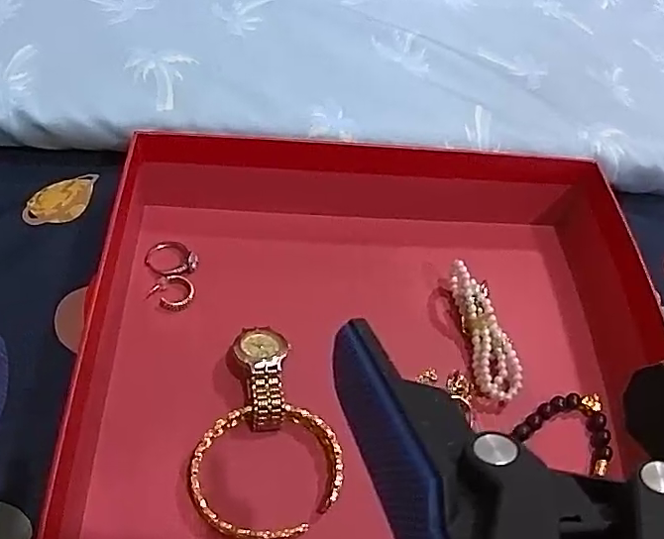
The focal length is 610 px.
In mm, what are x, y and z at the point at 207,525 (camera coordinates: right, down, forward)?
(-41, 99, 216)

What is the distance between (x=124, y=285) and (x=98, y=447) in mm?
75

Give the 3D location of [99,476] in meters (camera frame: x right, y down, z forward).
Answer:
(-0.085, 0.084, 0.217)

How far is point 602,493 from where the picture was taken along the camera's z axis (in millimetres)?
85

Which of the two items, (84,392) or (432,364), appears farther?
(432,364)

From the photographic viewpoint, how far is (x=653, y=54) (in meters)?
0.438

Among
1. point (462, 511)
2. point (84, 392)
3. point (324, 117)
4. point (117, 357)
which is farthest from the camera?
point (324, 117)

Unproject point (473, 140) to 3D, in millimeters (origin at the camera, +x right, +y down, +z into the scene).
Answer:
(79, -67, 323)

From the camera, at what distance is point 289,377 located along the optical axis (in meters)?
0.260

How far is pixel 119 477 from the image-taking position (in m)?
0.219

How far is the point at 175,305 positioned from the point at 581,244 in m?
0.214

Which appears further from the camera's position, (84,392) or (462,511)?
(84,392)

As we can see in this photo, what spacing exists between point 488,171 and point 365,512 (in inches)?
6.79

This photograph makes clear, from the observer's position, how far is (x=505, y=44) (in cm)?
39.3

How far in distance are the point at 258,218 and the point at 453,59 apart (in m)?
0.168

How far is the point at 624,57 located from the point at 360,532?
1.276ft

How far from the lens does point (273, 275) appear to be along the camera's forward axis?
0.951ft

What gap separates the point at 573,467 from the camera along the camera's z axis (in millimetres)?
254

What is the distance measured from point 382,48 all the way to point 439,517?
13.04 inches

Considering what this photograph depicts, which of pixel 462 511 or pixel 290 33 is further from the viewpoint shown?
pixel 290 33

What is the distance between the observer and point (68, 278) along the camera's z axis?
266 mm

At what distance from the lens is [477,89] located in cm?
35.3

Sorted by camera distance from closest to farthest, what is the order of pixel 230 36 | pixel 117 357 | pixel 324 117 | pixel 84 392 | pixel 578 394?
pixel 84 392
pixel 117 357
pixel 578 394
pixel 324 117
pixel 230 36
